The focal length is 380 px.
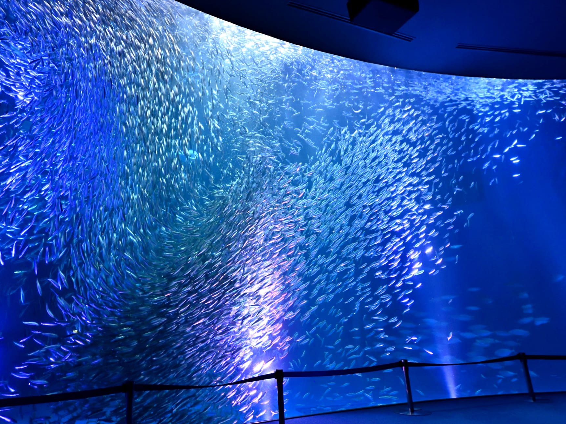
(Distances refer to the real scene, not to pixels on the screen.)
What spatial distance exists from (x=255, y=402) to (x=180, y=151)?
403 cm

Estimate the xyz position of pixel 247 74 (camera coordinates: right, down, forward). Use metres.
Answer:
(-0.67, -2.61, 7.22)

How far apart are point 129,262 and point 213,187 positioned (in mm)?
1995

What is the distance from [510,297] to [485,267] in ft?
2.18

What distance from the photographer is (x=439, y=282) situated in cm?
700

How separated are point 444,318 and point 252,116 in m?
5.18

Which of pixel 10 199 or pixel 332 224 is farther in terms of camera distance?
pixel 332 224

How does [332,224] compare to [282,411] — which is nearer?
[282,411]

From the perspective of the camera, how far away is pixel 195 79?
6712 mm

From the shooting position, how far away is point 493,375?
6.89 m

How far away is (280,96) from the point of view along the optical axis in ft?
25.0

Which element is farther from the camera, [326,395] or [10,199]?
[326,395]

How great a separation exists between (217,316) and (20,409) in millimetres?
2283

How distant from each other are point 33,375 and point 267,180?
4303 millimetres

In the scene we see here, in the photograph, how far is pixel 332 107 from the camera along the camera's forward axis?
8.07 meters

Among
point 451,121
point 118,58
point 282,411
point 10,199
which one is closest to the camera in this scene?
point 282,411

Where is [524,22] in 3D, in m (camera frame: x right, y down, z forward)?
(2.75, -2.17, 4.20)

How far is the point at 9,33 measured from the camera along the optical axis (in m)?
4.42

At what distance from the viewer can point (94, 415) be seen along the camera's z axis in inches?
164

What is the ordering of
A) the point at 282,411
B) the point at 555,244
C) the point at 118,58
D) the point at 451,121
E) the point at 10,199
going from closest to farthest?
the point at 282,411 → the point at 10,199 → the point at 118,58 → the point at 555,244 → the point at 451,121

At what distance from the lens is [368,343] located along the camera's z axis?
726cm

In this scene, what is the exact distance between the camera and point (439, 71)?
5287mm

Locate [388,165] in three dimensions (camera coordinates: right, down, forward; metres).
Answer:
(2.12, -0.94, 7.50)
